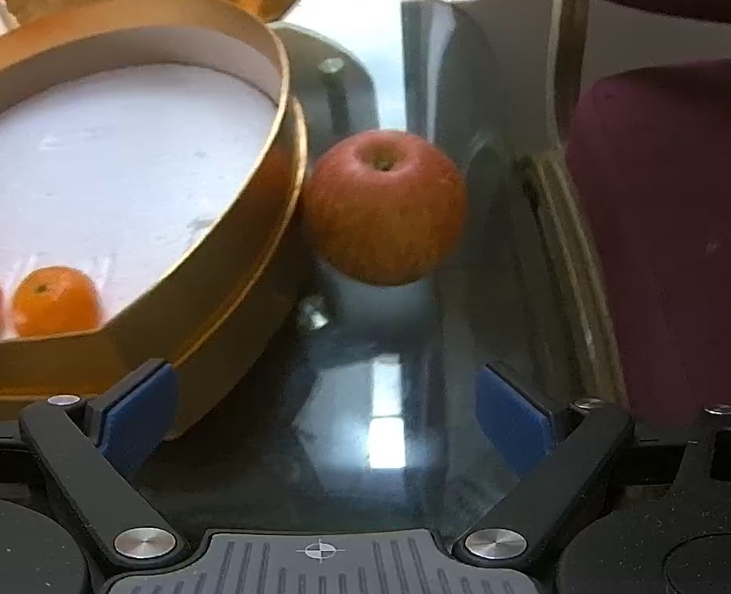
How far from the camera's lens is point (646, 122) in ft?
1.235

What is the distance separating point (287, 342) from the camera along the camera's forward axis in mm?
323

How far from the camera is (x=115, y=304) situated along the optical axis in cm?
29.9

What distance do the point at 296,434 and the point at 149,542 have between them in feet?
0.762

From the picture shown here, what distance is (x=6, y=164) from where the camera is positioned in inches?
15.27

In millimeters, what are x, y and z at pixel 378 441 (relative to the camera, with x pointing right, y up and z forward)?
(7, -70, 286)

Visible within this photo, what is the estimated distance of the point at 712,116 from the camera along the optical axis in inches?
14.72

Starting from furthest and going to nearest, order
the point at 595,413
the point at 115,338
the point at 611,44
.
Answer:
the point at 611,44 → the point at 115,338 → the point at 595,413

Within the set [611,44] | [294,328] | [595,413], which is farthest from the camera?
[611,44]

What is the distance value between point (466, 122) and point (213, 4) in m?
0.205

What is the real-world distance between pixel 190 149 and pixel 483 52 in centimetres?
28.8

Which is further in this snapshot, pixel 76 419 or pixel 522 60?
pixel 522 60

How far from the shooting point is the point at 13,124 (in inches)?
16.45

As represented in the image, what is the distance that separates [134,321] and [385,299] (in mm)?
159

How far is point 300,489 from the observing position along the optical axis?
10.74 inches

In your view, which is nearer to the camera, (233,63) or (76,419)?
(76,419)

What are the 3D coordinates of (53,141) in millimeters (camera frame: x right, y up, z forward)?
(-237, 116, 397)

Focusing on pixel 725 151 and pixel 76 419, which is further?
pixel 725 151

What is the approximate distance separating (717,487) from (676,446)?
0.057ft

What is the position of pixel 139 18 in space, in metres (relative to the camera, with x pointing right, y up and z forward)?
(-0.176, 0.217, 0.406)

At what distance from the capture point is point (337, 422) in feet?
0.961

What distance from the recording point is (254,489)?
273mm

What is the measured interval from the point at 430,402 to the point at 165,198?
0.646ft
